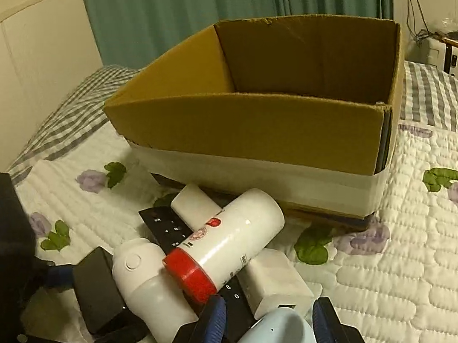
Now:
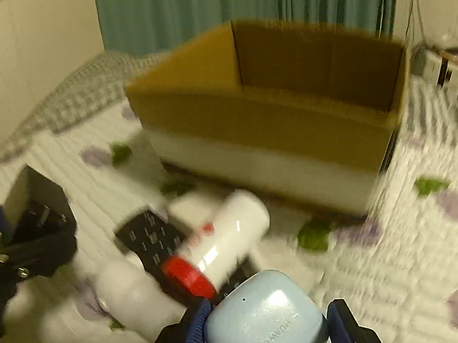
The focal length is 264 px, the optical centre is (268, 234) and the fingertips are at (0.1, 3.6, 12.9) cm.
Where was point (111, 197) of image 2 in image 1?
[108, 220]
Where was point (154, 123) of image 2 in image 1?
[138, 137]
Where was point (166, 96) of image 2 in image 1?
[148, 106]
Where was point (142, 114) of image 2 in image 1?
[125, 128]
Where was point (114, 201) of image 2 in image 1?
[111, 225]
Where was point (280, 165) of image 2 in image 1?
[271, 172]
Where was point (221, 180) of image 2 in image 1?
[213, 189]
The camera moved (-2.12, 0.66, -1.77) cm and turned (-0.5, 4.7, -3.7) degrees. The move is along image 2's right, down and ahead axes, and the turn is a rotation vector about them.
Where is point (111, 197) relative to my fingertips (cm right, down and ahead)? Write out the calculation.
Same point in image 1: (108, 220)
Lens distortion: too large to triangulate
Estimated depth ~ 23.3 cm
Right of the camera ~ -16.0 cm
Down from the camera ~ -3.9 cm
Offset = (right, down, depth) - fingertips = (-16.0, -3.9, 23.3) - (0.1, 3.6, 12.9) = (-16.1, -7.5, 10.4) cm
If I closed now, would that point be between the fingertips? no
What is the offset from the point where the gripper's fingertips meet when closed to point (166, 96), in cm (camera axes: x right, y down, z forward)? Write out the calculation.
Same point in image 1: (148, 106)
Lens distortion: too large to triangulate
Estimated depth ~ 16.5 cm
Right of the camera ~ -7.6 cm
Down from the camera ~ -10.2 cm
Offset = (right, down, depth) - fingertips = (-7.6, -10.2, 16.5) - (0.1, 3.6, 12.9) = (-7.7, -13.8, 3.6) cm
If I closed now, would that point be between the fingertips? no
